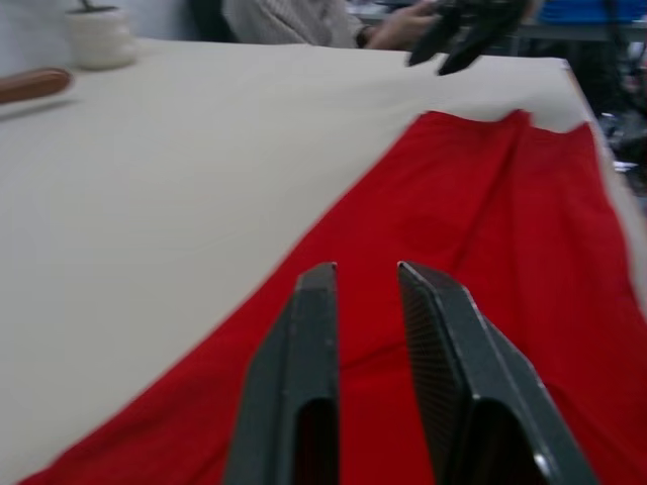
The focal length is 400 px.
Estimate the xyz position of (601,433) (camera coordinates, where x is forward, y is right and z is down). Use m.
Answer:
(0.140, 0.099, 0.069)

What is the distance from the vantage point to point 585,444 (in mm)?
136

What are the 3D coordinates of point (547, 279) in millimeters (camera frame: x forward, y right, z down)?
(206, 117, 20)

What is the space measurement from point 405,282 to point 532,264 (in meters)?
0.158

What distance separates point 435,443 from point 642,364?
15.2cm

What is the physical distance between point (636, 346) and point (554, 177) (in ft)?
0.511

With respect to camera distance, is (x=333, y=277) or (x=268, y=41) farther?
(x=268, y=41)

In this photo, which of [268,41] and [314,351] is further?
[268,41]

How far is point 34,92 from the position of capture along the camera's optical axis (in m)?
0.435

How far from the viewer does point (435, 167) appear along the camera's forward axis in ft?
1.018

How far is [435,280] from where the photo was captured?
3.11 inches

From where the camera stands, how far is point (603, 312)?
0.189 meters

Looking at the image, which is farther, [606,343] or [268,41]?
[268,41]

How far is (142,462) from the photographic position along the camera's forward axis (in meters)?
0.136

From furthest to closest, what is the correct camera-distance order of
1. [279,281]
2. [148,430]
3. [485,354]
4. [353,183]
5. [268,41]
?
[268,41], [353,183], [279,281], [148,430], [485,354]

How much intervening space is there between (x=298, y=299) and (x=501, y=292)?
159 mm

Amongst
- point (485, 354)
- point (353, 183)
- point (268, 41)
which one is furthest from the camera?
point (268, 41)

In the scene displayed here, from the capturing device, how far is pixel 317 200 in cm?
28.3

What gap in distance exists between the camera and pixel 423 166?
0.312m

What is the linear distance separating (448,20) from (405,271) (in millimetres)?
357

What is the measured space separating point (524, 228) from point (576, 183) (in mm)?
83

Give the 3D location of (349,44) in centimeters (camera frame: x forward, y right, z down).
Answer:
(88.6, 5.7, -44.0)

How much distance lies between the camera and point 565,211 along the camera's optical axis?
0.840 feet
